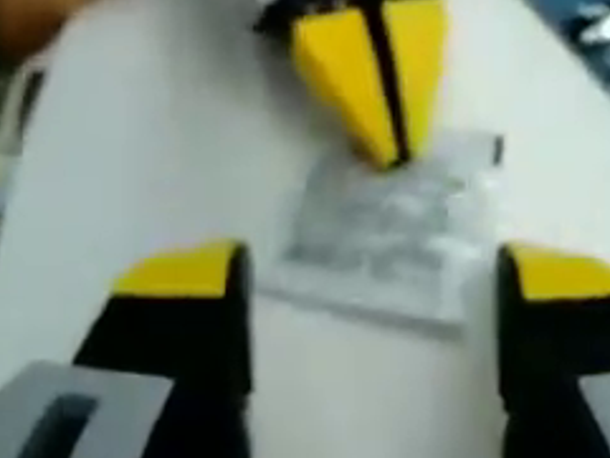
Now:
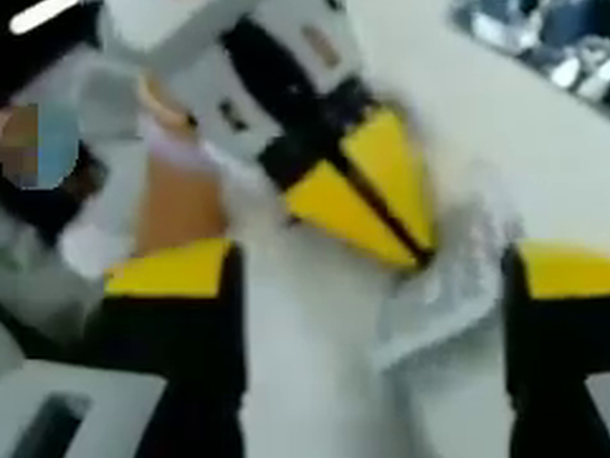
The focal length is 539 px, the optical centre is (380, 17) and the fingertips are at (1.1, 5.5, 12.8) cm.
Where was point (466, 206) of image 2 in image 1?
[458, 138]
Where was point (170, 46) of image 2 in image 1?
out of view
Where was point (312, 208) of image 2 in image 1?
[322, 47]
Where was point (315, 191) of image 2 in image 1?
[333, 31]
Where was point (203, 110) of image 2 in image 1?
out of view
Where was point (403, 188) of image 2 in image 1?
[422, 80]
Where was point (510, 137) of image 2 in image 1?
[541, 108]
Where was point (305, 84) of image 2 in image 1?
out of view
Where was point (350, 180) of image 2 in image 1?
[375, 41]
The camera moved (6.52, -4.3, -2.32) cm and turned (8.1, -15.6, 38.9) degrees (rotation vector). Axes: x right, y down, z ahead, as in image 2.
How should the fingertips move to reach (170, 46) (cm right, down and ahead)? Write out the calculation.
In image 1: out of view, so can't triangulate
Depth by eye ≈ 21.0 cm
Right of the camera ≈ -8.6 cm
Down from the camera ≈ 1.2 cm
Offset = (right, down, depth) − fingertips = (-8.6, 1.2, 21.0) − (1.1, 5.5, 12.8) = (-9.7, -4.3, 8.2) cm
Would closing now pinch that exact spot? no
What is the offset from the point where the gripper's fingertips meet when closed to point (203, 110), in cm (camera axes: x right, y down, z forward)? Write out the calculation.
In image 1: out of view, so can't triangulate
Depth by eye ≈ 21.1 cm
Right of the camera ≈ -7.3 cm
Down from the camera ≈ 3.8 cm
Offset = (right, down, depth) − fingertips = (-7.3, 3.8, 21.1) − (1.1, 5.5, 12.8) = (-8.4, -1.7, 8.3) cm
Would closing now pinch that exact spot? no
